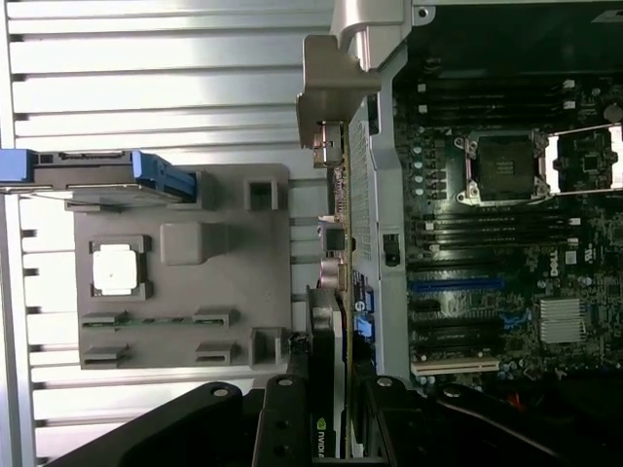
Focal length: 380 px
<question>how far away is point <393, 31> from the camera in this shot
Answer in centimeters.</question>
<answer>23 centimeters, roughly.</answer>
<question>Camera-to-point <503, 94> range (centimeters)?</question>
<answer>Estimated at 38 centimeters.</answer>
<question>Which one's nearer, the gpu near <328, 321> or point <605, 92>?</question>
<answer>The gpu near <328, 321> is closer to the camera.</answer>
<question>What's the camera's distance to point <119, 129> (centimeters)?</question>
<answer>Depth: 40 centimeters.</answer>
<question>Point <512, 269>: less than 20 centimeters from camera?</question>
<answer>no</answer>
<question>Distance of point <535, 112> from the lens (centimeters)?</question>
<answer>The camera is 38 centimeters from point <535, 112>.</answer>
